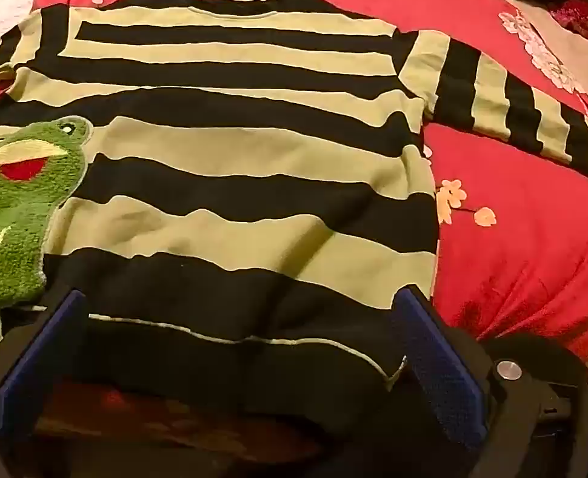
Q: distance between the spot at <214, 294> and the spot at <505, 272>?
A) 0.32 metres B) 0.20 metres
B)
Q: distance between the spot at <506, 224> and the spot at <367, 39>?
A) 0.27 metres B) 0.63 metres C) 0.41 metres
A)
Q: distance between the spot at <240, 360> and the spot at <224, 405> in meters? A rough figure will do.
0.03 metres
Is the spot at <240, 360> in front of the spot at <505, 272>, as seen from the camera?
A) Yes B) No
A)
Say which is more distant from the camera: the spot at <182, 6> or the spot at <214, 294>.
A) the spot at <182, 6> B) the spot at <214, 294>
A)
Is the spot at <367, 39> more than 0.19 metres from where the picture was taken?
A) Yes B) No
A)
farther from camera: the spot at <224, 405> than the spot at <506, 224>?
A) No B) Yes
A)
